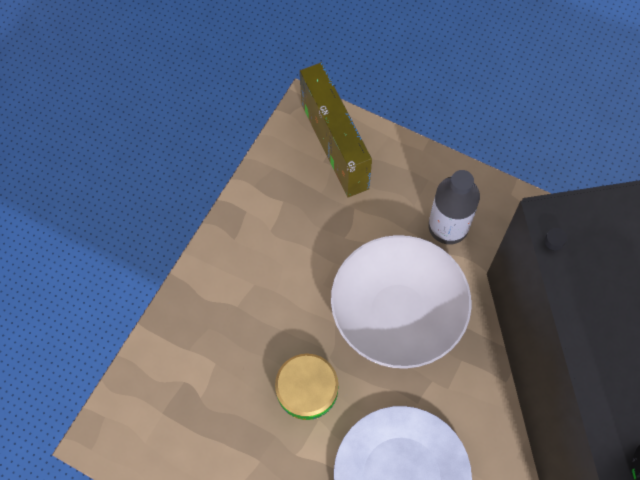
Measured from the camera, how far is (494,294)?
121.4 centimetres

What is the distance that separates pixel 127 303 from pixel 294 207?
85.8 centimetres

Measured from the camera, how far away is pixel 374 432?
1144 mm

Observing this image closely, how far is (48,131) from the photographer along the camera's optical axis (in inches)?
86.62

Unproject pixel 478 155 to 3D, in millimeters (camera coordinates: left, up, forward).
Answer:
(-398, 212, 2157)

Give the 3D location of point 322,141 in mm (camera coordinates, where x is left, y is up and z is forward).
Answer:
(-4, 150, 1310)

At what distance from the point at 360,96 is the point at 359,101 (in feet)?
0.051

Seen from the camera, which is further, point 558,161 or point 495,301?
point 558,161

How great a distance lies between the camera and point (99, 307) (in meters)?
2.011

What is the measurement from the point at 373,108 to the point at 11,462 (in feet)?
3.960

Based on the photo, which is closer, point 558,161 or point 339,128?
point 339,128

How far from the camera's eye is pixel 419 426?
114.6 centimetres

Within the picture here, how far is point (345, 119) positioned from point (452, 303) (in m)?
0.304

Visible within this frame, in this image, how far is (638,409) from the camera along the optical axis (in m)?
0.919

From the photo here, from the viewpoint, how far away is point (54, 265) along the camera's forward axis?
205.4 cm

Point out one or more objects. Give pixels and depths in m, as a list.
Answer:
- box (335, 130): 1.228 m
- bowl (401, 301): 1.224 m

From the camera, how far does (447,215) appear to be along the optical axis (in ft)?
3.864

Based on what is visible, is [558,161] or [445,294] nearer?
[445,294]
